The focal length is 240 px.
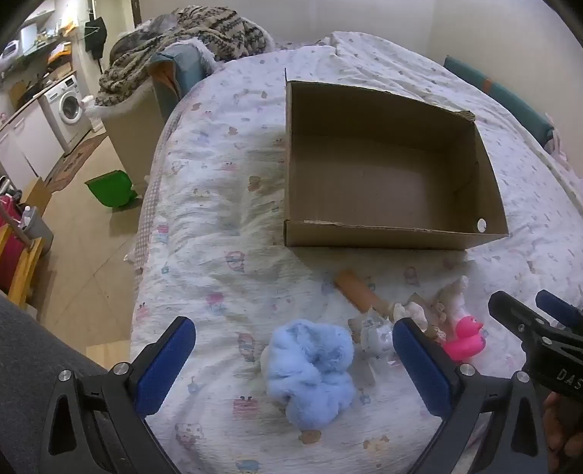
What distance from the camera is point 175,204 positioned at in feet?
0.99

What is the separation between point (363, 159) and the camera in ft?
1.08

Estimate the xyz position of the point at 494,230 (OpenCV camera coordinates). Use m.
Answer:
(0.273, -0.014, 0.228)

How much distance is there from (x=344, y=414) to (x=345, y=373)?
0.04m

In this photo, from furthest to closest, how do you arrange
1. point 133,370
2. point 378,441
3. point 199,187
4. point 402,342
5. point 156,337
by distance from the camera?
point 199,187 > point 156,337 > point 378,441 > point 402,342 > point 133,370

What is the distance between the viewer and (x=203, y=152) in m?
0.36

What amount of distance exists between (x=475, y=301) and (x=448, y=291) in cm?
6.1

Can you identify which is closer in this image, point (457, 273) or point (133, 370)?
point (133, 370)

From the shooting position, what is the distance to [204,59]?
501 mm

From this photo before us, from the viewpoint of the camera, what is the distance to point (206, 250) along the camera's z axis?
10.33 inches

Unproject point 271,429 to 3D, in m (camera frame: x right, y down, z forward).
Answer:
(-0.018, 0.166, 0.153)

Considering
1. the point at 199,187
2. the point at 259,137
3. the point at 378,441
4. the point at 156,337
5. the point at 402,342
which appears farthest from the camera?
the point at 259,137

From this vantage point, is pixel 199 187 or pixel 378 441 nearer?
pixel 378 441

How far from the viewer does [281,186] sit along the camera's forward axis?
0.34m

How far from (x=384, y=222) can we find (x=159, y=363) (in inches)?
11.70

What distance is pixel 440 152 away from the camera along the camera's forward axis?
0.33 meters

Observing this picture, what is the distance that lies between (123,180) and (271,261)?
0.98 meters

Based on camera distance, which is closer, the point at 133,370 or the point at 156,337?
the point at 133,370

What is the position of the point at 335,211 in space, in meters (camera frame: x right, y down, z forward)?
(0.057, -0.033, 0.302)

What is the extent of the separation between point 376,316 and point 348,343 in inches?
1.40

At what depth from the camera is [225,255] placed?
0.844ft

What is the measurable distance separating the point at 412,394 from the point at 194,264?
0.27 meters

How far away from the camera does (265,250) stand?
26.6cm
